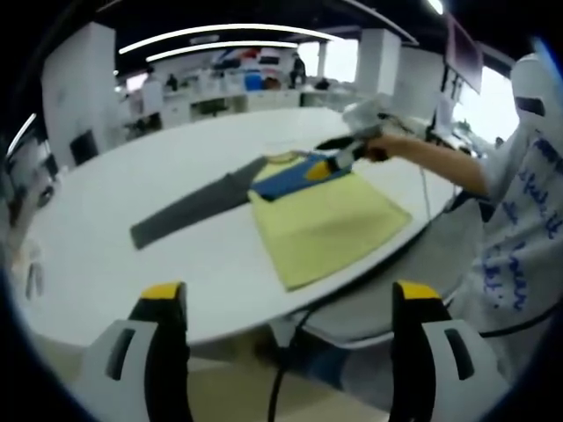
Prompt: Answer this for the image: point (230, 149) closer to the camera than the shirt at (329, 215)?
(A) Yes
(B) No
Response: B

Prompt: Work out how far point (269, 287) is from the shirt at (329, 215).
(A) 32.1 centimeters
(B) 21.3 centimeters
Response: B

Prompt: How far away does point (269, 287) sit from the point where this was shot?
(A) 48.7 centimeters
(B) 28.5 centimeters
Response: B

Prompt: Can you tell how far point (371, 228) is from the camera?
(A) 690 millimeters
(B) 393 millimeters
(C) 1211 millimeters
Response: B

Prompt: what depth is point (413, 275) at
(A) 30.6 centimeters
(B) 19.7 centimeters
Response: A

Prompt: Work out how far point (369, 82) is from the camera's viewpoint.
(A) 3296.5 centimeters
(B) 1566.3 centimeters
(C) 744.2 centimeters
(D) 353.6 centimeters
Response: D

